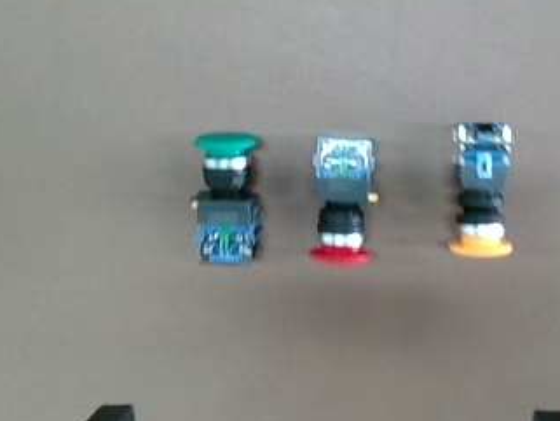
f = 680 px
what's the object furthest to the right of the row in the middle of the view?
a yellow-orange mushroom push button
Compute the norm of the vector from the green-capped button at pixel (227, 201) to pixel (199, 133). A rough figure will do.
About 5 cm.
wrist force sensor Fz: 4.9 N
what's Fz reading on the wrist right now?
The wrist Fz reading is 4.9 N.
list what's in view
three push buttons, dark gripper tips at the bottom edge
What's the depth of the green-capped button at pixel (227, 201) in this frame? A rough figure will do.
About 42 cm.
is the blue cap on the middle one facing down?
It faces down, but that cap is red, not blue.
